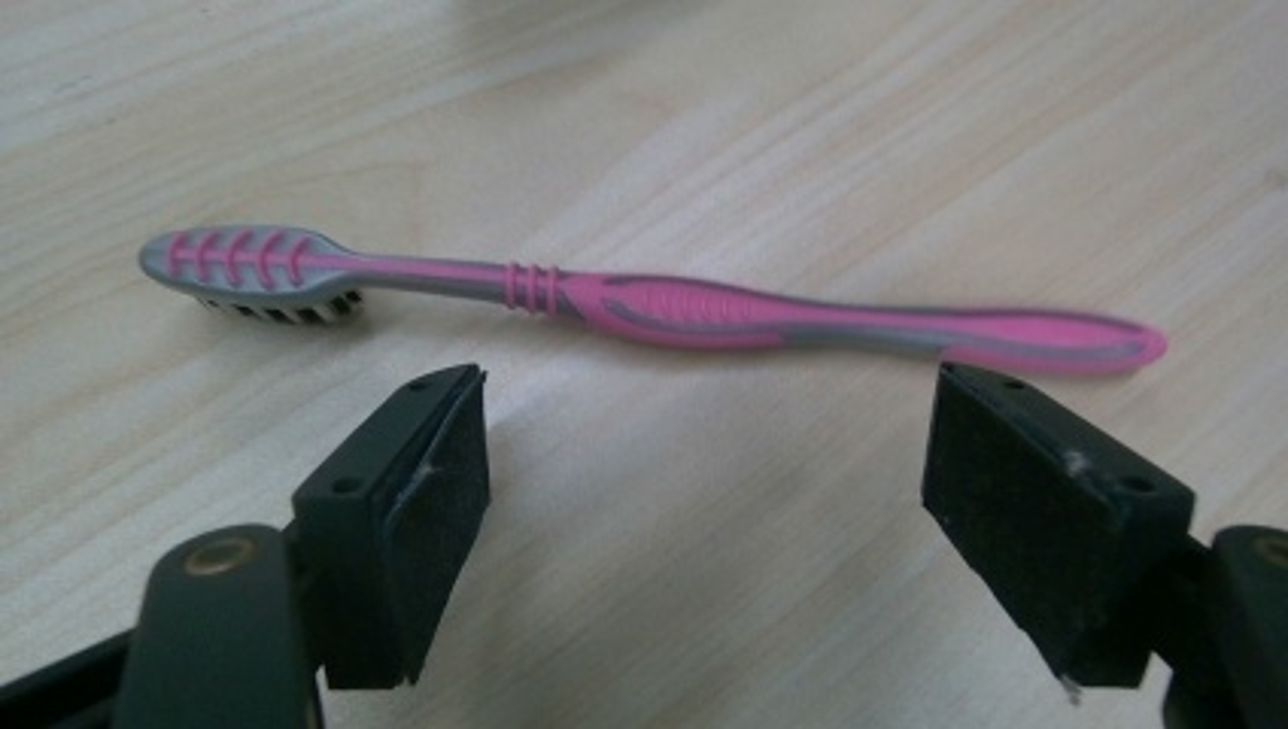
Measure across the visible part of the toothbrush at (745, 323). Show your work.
True size ~ 18.3 cm
Endpoints: (140, 259), (1140, 366)
Apparent size = sqrt((1140 - 140)**2 + (366 - 259)**2) = 1006 px
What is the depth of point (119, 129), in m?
0.125
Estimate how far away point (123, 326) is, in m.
0.115
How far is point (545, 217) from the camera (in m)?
0.132
